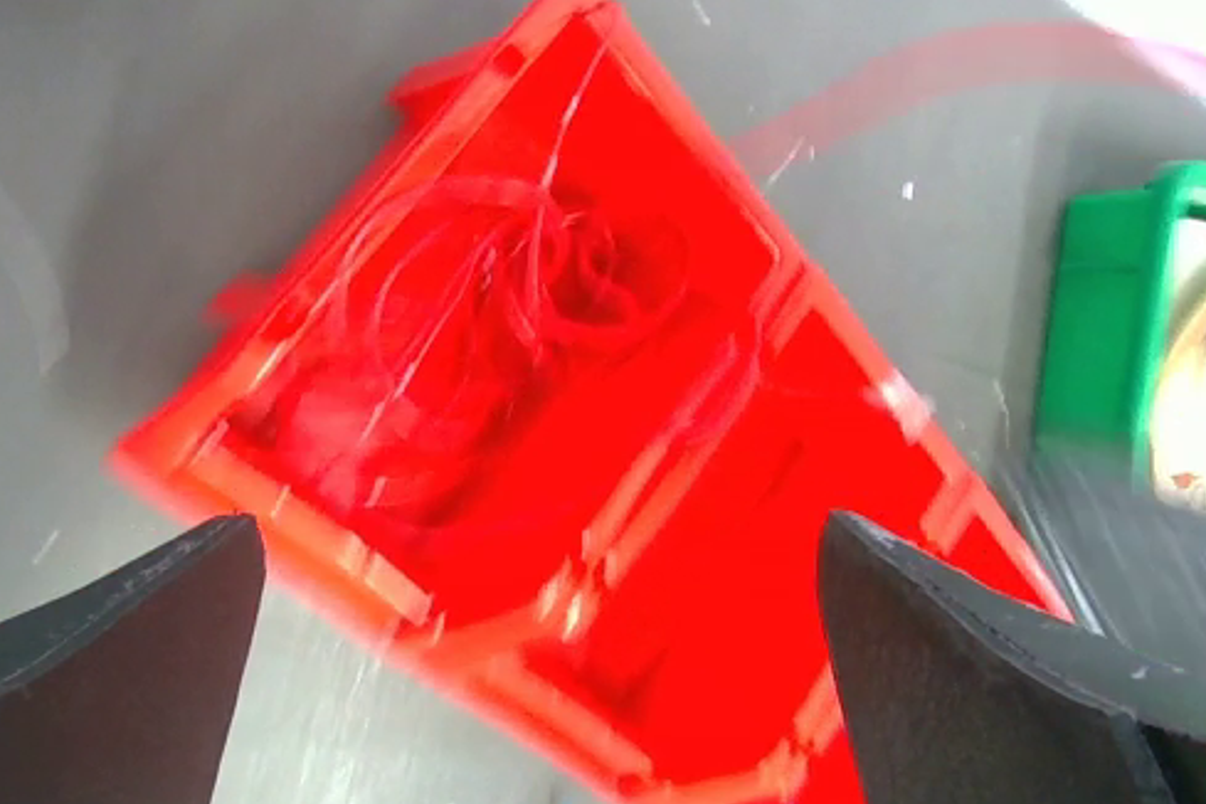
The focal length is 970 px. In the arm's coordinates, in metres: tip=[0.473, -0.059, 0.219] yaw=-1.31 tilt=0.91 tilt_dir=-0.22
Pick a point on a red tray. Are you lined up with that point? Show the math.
Red tray: pixel (548, 413)
Going straight down, the gripper lands at: (251, 427)
Error right in the picture ≈ 0.100 m
Error up in the picture ≈ 0.000 m
Picture right, in the arm's axes = (cos(yaw), sin(yaw)) = (cos(-1.31), sin(-1.31)) = (0.258, -0.966)
Picture up, in the arm's axes = (-sin(yaw), cos(yaw)) = (0.966, 0.258)
Move = error right × picture right + error up × picture up = 0.100 × (0.258, -0.966) + 0.000 × (0.966, 0.258) = (0.026, -0.097) m
New position = tip + move = (0.473, -0.059) + (0.026, -0.097) = (0.499, -0.156) m
Length of the move = √(0.026² + (-0.097)²) = 0.100 m
Lined up (within 0.02 m)? 0.100 ≥ 0.02, so no
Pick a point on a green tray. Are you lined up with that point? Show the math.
Green tray: pixel (1108, 331)
Going straight down, the gripper lands at: (251, 427)
Error right in the picture ≈ 0.399 m
Error up in the picture ≈ 0.026 m
Picture right, in the arm's axes = (cos(yaw), sin(yaw)) = (cos(-1.31), sin(-1.31)) = (0.258, -0.966)
Picture up, in the arm's axes = (-sin(yaw), cos(yaw)) = (0.966, 0.258)
Move = error right × picture right + error up × picture up = 0.399 × (0.258, -0.966) + 0.026 × (0.966, 0.258) = (0.128, -0.379) m
New position = tip + move = (0.473, -0.059) + (0.128, -0.379) = (0.601, -0.438) m
Length of the move = √(0.128² + (-0.379)²) = 0.400 m
Lined up (within 0.02 m)? 0.400 ≥ 0.02, so no
